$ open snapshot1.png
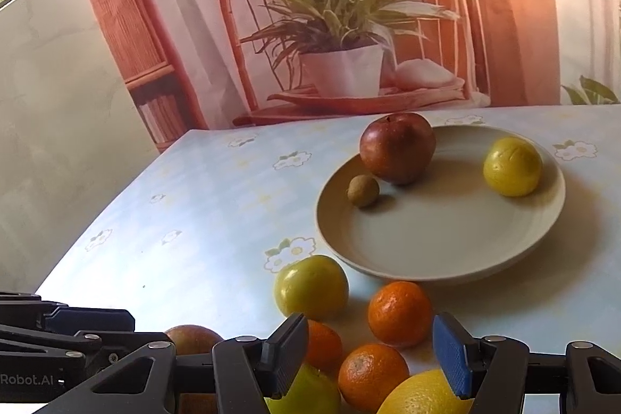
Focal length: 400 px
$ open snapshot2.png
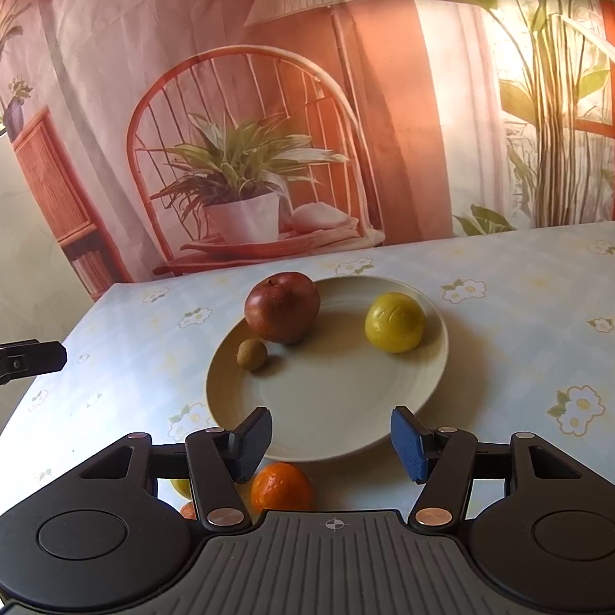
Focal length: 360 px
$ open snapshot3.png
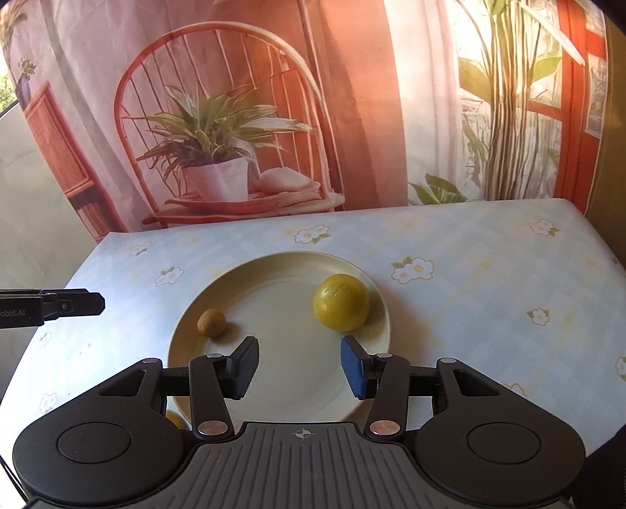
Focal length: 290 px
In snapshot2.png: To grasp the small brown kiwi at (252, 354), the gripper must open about 1.1 inches.
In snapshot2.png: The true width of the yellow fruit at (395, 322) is 1.8 inches.
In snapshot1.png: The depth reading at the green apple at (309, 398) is 7.1 inches.
